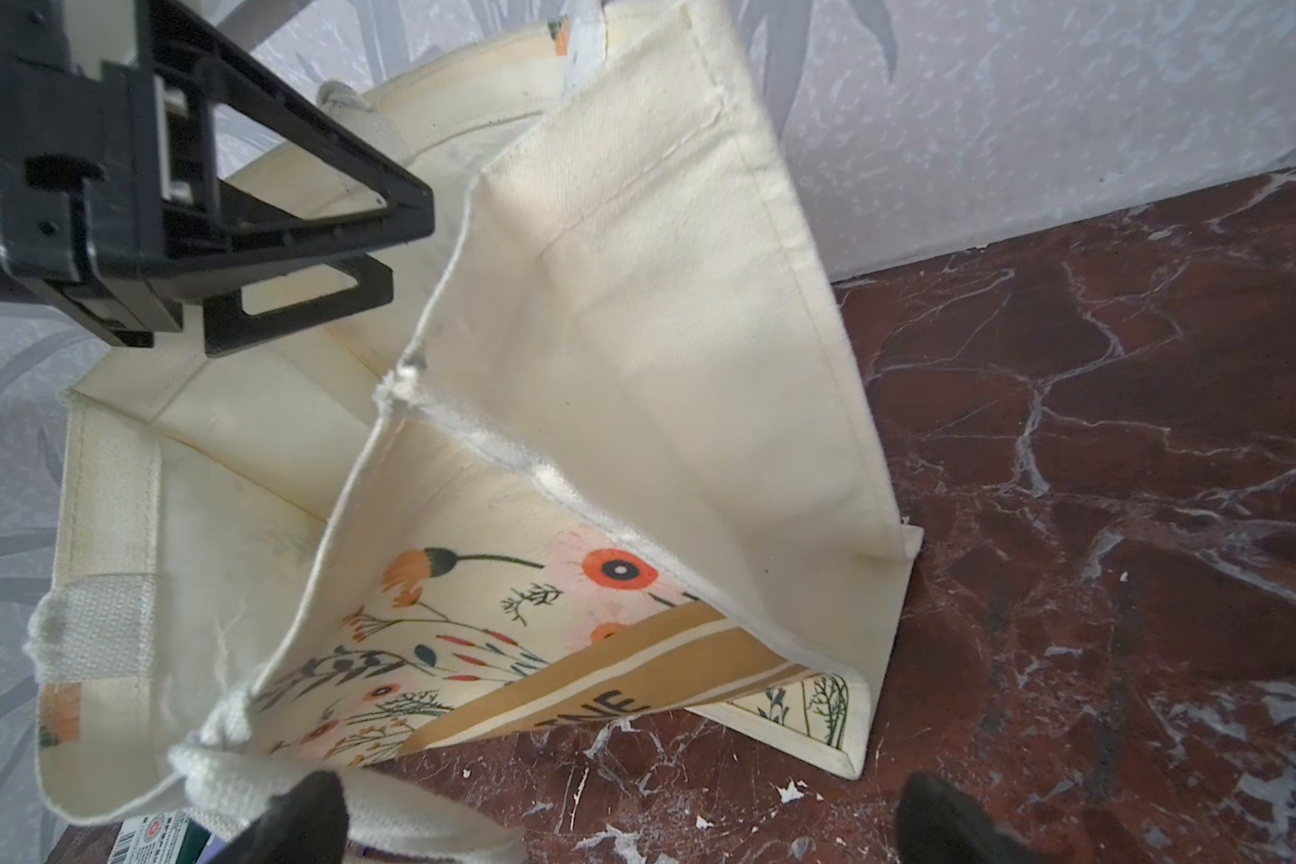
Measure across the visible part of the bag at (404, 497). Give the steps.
Actual size ≈ 31.0 cm
Opposite edges: (31, 629), (847, 342)
Size in the image = sqrt((847 - 31)^2 + (629 - 342)^2) = 865 px
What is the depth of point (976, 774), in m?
0.263
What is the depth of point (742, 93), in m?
0.139
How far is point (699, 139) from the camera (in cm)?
14.6
